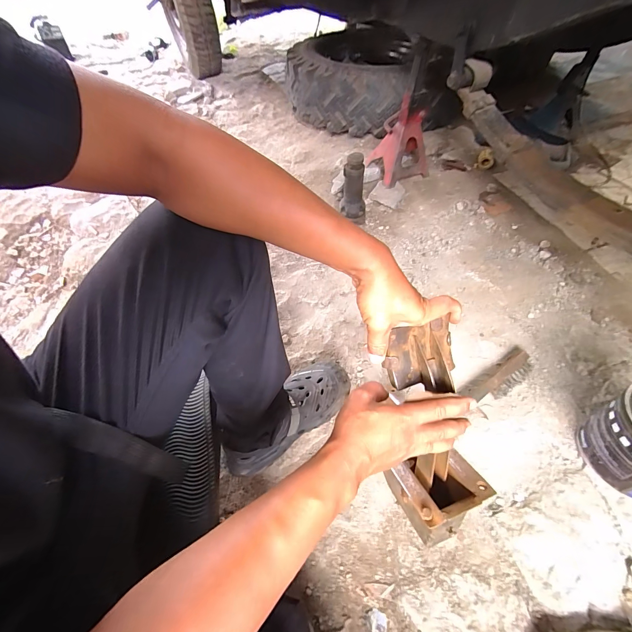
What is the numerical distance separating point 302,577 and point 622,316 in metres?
0.880

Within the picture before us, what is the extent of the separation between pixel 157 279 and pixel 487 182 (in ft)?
3.609

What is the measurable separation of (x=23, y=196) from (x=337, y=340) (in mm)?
1258

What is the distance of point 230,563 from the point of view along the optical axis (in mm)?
220

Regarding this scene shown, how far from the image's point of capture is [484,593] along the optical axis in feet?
1.505

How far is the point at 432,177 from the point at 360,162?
0.356m

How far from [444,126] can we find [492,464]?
1.219 metres

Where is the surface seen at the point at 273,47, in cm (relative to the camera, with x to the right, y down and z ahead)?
(-26.2, -164.7, 186.5)

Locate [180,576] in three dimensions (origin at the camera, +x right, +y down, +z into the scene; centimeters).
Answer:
(-9.6, 18.5, 21.6)

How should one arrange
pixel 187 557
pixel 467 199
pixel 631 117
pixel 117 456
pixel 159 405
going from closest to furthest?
pixel 187 557
pixel 117 456
pixel 159 405
pixel 467 199
pixel 631 117

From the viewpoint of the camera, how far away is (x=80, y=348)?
0.958 feet

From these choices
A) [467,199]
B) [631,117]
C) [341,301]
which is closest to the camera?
[341,301]

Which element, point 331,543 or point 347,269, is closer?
point 347,269

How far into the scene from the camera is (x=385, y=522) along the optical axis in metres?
0.521

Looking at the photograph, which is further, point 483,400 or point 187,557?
point 483,400

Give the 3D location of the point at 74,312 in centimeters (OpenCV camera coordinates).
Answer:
(-24.0, -0.3, 30.3)

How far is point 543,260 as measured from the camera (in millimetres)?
816

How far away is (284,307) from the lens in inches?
30.41

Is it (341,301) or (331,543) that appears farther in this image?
(341,301)

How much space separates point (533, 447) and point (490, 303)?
0.335 metres

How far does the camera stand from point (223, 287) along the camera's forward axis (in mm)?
316

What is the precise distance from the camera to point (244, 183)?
0.255 m

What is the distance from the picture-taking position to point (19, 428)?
0.200 metres
